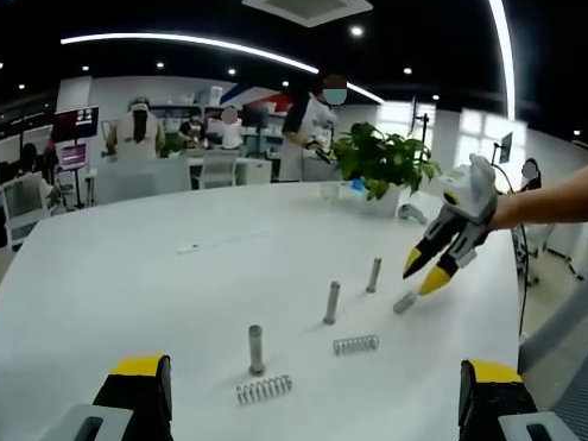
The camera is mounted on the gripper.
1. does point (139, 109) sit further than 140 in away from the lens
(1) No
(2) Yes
1
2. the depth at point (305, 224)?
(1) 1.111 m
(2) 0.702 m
2
